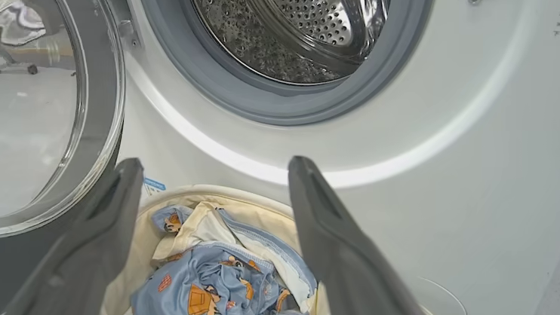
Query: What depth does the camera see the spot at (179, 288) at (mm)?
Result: 409mm
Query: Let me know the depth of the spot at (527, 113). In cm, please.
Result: 30.4cm
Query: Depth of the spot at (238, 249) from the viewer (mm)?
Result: 491mm
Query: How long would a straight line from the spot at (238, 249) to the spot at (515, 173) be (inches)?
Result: 12.1in
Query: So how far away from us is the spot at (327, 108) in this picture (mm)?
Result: 407mm
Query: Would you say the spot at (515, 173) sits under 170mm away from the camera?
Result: no
